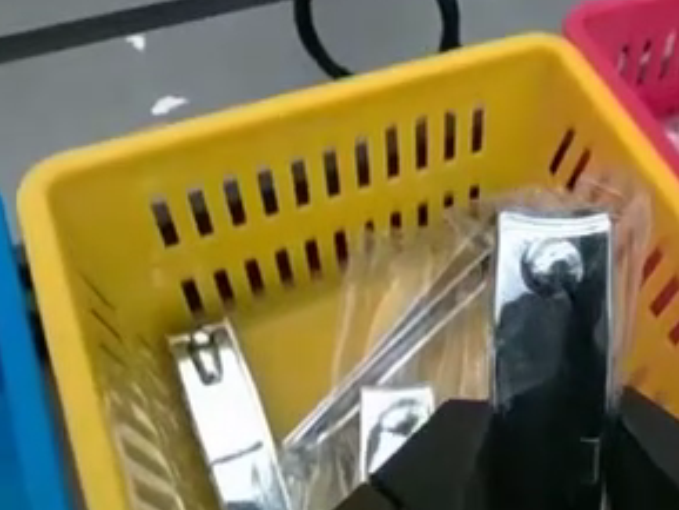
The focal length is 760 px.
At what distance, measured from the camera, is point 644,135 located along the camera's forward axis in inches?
5.84

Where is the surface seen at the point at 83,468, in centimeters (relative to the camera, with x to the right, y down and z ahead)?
(-3.6, 3.1, 11.5)

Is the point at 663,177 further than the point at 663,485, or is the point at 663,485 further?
the point at 663,177

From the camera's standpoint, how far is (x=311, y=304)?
188mm

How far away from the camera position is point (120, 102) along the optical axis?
55.84 inches

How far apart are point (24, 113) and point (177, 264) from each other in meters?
1.36

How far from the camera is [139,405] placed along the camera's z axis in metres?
0.14

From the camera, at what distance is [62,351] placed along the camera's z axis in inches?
4.93

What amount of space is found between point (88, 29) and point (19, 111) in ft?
0.72

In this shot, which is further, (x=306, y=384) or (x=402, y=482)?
(x=306, y=384)

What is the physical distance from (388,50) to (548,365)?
1399 millimetres

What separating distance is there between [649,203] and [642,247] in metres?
0.01

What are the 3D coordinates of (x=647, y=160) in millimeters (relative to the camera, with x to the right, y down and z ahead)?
(61, -19, 144)

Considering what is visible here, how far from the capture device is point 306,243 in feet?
0.59

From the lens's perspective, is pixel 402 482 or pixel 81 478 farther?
pixel 81 478

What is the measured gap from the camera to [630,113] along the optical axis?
15.2 centimetres

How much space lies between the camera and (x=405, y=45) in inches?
56.58

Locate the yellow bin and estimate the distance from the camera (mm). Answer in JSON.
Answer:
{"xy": [130, 203], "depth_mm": 154}
